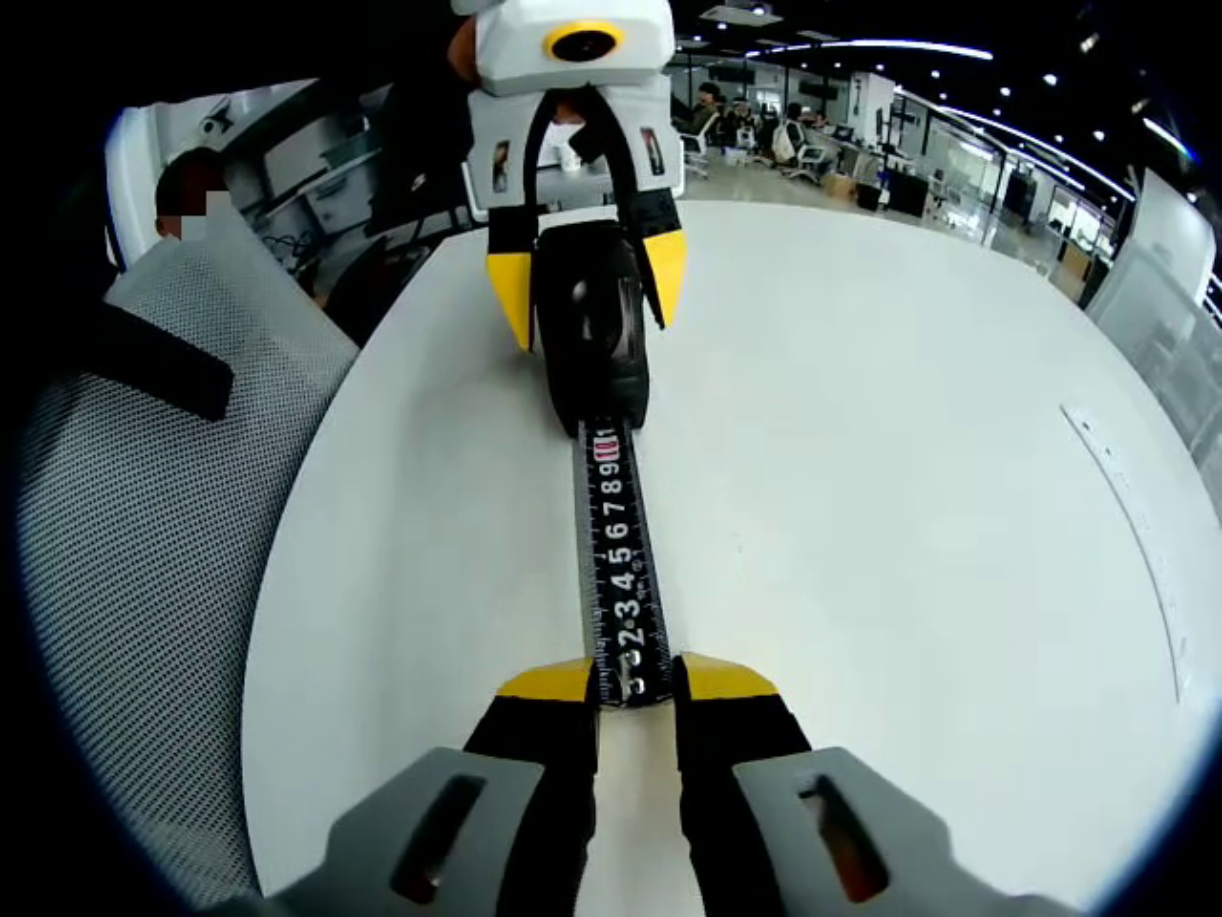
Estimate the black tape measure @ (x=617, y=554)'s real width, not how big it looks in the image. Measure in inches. 1.0 in
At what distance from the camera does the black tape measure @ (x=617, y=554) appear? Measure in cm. 14.0 cm
